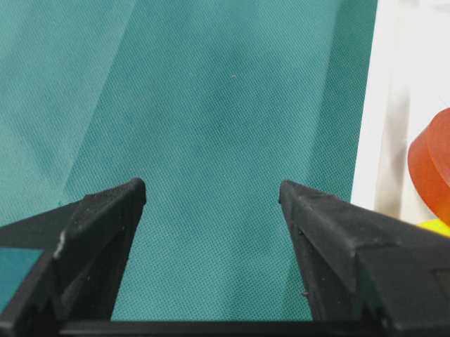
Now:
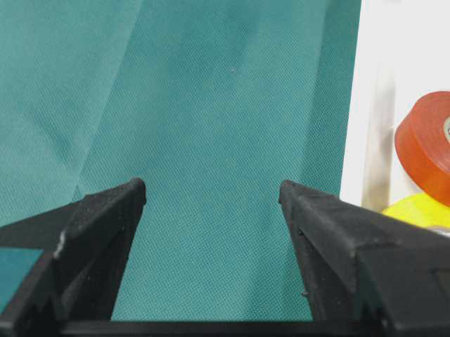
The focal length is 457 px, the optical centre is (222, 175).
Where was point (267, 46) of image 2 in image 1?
[272, 50]
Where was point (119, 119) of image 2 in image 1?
[108, 128]
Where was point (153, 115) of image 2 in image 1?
[145, 124]
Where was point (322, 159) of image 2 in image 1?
[328, 176]
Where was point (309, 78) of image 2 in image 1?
[316, 86]
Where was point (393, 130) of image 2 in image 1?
[406, 147]
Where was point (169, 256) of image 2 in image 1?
[158, 281]
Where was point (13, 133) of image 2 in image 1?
out of view
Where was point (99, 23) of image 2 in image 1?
[89, 21]
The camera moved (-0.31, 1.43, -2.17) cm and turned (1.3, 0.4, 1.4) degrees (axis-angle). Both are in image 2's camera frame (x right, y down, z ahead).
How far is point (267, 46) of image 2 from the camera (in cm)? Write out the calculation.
In image 1: (272, 50)
Lens distortion: small
Without the rotation = (272, 50) rotated by (-1.3, -0.4, -1.4) degrees = (266, 60)
Disparity in y = 60 - 46 = 14 px
Pixels from centre = 60 - 175 = -115 px
Depth = (focal length × move down - pixels from centre × move ahead) / disparity = (457 × 1.43 - (-115) × (-2.17)) / 14 = (653.51 - 249.55) / 14 = 403.96 / 14 = 28.9 cm
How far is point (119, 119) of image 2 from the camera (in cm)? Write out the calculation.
In image 1: (108, 128)
Lens distortion: small
Without the rotation = (108, 128) rotated by (-1.3, -0.4, -1.4) degrees = (104, 141)
Disparity in y = 141 - 119 = 22 px
Pixels from centre = 141 - 175 = -34 px
Depth = (focal length × move down - pixels from centre × move ahead) / disparity = (457 × 1.43 - (-34) × (-2.17)) / 22 = (653.51 - 73.78) / 22 = 579.73 / 22 = 26.4 cm
